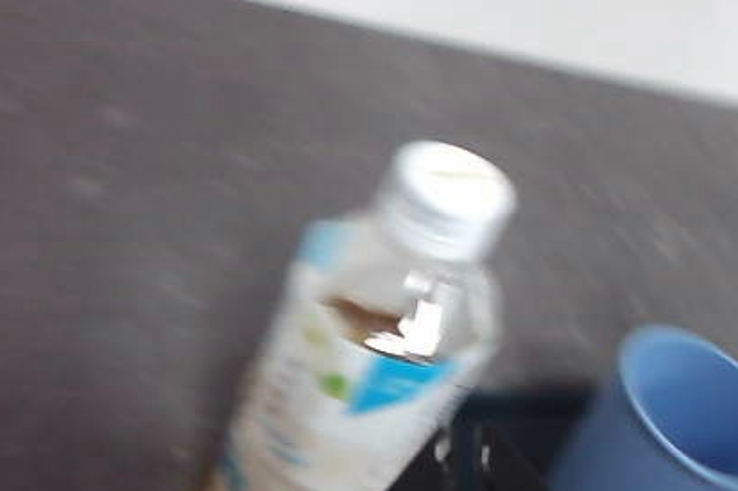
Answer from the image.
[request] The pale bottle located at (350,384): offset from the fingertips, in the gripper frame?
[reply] left: 3.3 centimetres, then down: 4.2 centimetres, then forward: 9.5 centimetres
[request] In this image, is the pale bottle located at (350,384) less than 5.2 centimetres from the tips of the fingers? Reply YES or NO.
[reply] NO
